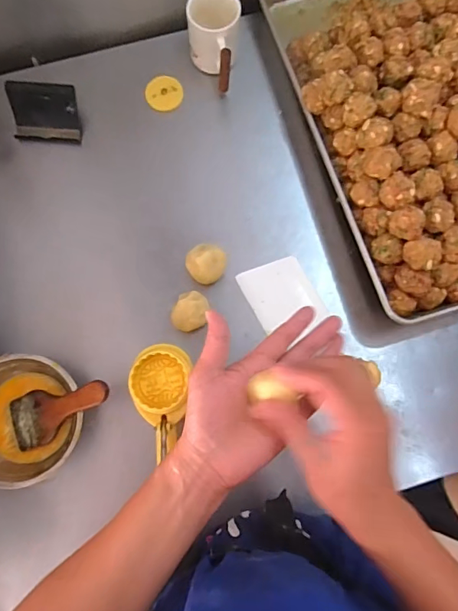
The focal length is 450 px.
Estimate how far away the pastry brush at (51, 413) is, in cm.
59.5
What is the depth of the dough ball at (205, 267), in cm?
65.3
